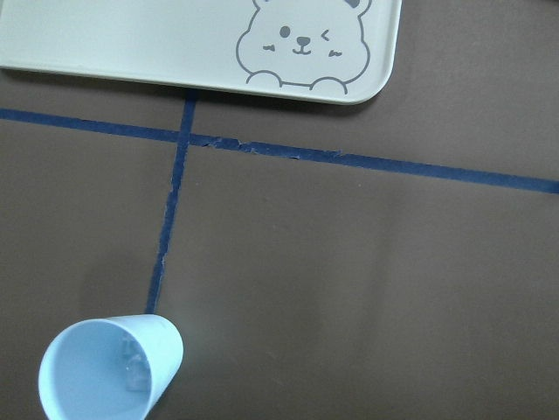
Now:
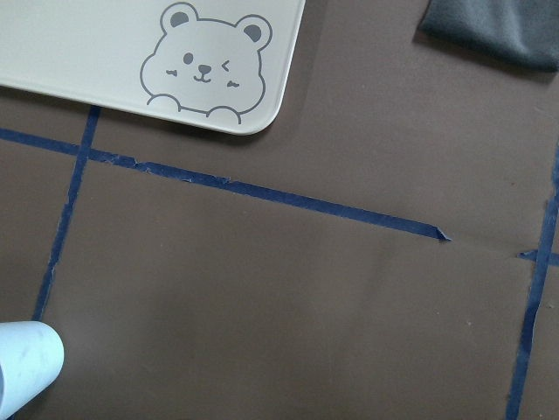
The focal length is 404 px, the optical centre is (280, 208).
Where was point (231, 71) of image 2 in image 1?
[331, 40]
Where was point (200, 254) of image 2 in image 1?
[316, 232]
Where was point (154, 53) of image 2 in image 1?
[248, 30]
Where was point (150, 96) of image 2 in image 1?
[249, 74]
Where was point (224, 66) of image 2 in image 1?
[324, 35]
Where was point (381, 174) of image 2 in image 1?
[504, 134]
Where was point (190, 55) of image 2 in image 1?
[287, 28]
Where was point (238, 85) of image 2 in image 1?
[340, 54]
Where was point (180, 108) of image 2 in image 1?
[281, 84]
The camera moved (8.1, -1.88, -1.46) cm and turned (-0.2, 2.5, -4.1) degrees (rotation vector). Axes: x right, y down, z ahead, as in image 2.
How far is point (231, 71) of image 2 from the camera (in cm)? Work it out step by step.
In image 1: (331, 40)
Lens distortion: small
Corrected for the turn = (331, 40) rotated by (0.2, -2.5, 4.1) degrees = (325, 43)
Disparity in x = 325 − 231 = 94 px
Pixels from centre = 325 − 280 = 45 px
Depth = (focal length × move right − pixels from centre × move ahead) ÷ disparity = (404 × 8.1 − 45 × (-1.46)) ÷ 94 = (3272.4 − (-65.7)) ÷ 94 = 3338.1 ÷ 94 = 35.5 cm
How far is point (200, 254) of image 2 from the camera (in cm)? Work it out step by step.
In image 1: (316, 232)
Lens distortion: small
Corrected for the turn = (316, 232) rotated by (0.2, -2.5, 4.1) degrees = (297, 232)
Disparity in x = 297 − 200 = 97 px
Pixels from centre = 297 − 280 = 17 px
Depth = (focal length × move right − pixels from centre × move ahead) ÷ disparity = (404 × 8.1 − 17 × (-1.46)) ÷ 97 = (3272.4 − (-24.82)) ÷ 97 = 3297.22 ÷ 97 = 34.0 cm
